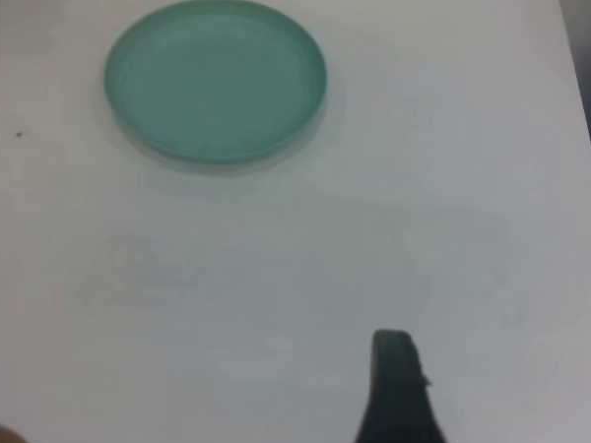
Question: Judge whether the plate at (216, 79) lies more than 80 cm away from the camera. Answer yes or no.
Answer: no

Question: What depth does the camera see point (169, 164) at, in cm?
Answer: Looks like 51.8 cm.

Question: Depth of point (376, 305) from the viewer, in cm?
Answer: I'd estimate 46.2 cm.

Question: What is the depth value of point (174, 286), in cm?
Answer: 45.9 cm from the camera.

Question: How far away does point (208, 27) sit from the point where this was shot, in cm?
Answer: 60.0 cm, roughly.

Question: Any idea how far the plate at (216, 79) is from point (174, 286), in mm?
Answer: 216 mm

